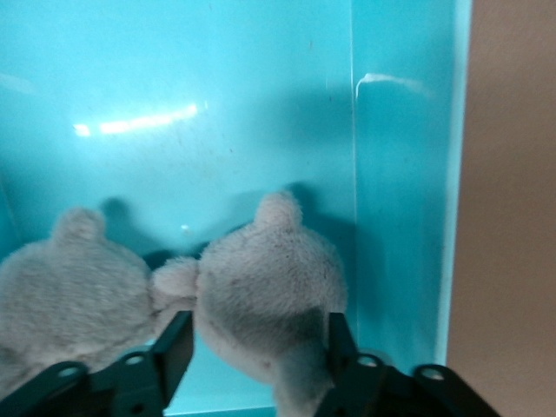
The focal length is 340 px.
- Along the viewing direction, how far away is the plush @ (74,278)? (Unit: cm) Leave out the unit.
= 16.8
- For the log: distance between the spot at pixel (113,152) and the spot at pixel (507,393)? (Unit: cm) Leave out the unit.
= 34.4
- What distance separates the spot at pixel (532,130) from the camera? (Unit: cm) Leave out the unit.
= 20.9
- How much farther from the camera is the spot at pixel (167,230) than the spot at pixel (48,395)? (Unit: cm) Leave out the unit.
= 12.2
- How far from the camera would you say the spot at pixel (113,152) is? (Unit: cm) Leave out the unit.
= 20.3
